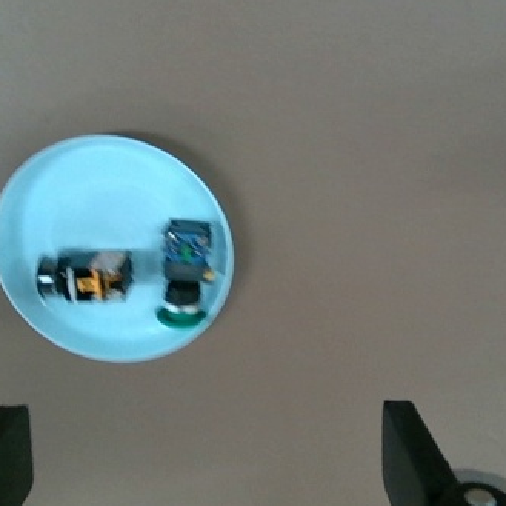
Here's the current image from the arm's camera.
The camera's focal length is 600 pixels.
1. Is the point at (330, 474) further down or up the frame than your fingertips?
down
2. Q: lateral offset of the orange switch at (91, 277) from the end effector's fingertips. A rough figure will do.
11 cm left
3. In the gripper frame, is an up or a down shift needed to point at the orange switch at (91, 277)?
down
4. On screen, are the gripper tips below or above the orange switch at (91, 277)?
below
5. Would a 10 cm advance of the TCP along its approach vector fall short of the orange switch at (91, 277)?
yes
